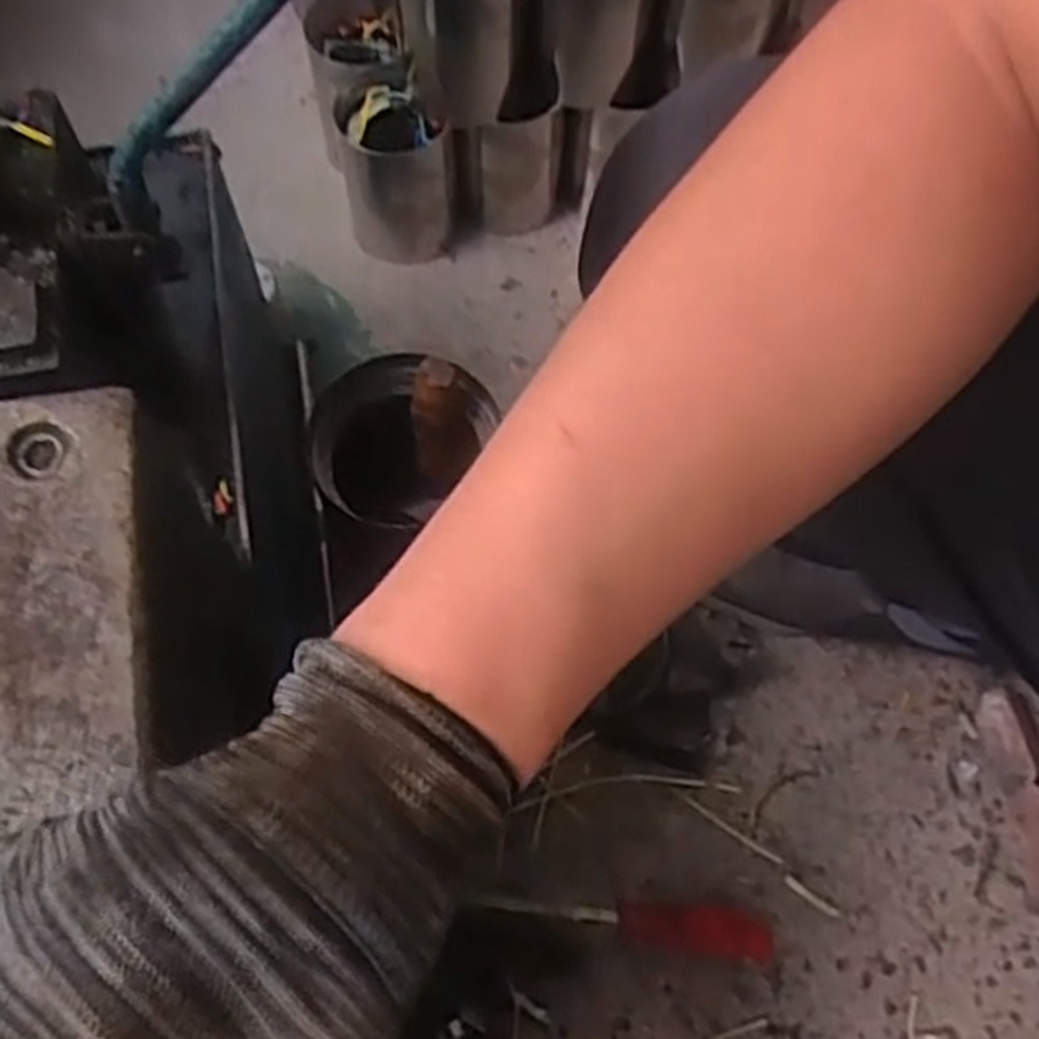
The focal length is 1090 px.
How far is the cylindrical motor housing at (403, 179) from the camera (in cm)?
88.2
